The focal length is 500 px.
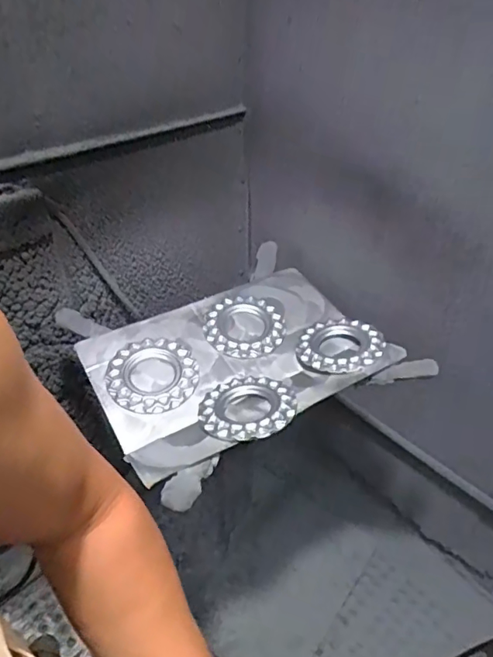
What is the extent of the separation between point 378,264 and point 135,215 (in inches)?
28.12

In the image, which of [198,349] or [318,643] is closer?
[198,349]

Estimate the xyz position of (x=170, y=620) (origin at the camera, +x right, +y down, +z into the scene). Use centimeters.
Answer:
(-6.3, 24.3, 41.3)

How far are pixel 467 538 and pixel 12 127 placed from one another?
1480 mm

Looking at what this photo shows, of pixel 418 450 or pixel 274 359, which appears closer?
pixel 274 359

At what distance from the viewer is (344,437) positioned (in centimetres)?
155.2

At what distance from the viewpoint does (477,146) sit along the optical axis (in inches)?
30.69

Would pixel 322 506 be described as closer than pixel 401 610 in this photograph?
No

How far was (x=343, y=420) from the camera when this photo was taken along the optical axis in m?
1.52

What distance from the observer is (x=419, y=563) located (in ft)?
4.67

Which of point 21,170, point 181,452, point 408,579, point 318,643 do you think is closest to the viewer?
point 181,452

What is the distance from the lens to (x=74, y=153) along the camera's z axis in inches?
40.19

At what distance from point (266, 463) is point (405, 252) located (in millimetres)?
792

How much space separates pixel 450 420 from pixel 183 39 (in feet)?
3.55

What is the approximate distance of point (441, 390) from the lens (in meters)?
1.26

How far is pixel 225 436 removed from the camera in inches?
31.54

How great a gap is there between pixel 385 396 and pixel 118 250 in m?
0.81

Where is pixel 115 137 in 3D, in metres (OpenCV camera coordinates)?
(-0.278, -0.406, 1.059)

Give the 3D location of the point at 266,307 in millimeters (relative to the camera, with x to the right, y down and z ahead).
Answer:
(43, -45, 1080)

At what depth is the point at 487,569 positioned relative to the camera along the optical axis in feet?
4.35

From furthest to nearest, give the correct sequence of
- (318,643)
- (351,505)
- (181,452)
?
(351,505) > (318,643) > (181,452)

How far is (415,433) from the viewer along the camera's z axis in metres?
1.33

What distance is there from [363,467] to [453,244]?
767 millimetres
